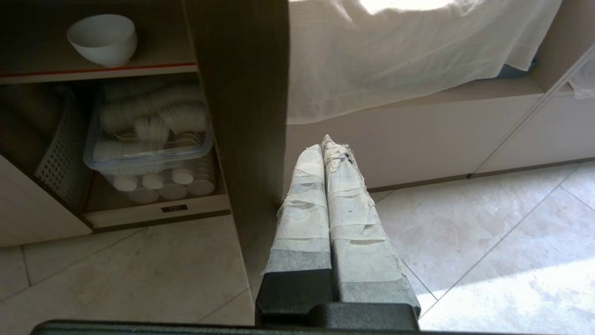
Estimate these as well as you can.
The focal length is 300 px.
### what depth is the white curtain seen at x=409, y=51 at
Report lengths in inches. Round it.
25 in

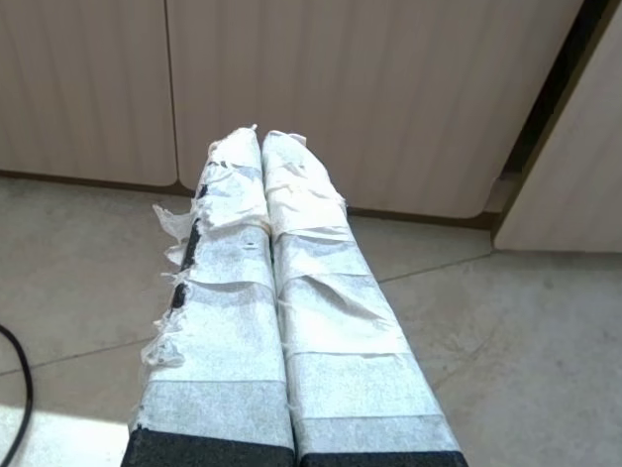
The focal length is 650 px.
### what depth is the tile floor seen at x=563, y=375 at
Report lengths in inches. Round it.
35 in

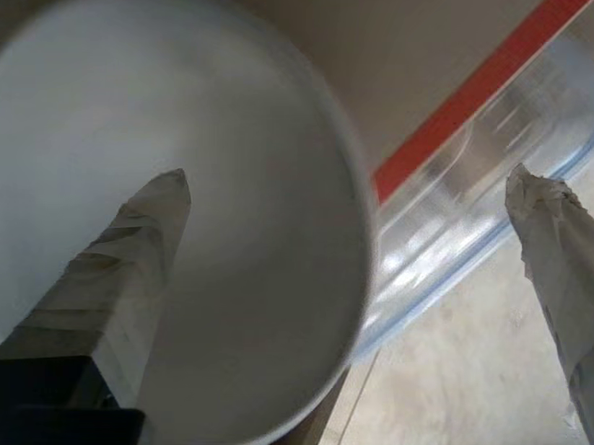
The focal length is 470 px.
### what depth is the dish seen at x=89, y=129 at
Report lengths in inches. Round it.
6 in

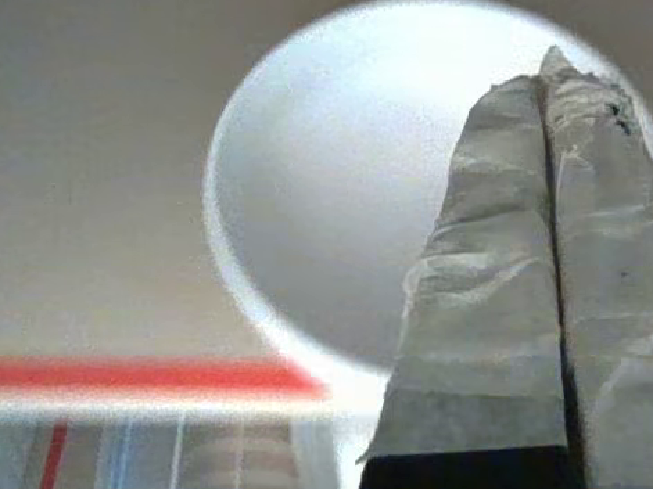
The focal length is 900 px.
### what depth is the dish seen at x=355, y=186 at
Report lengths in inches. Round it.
10 in

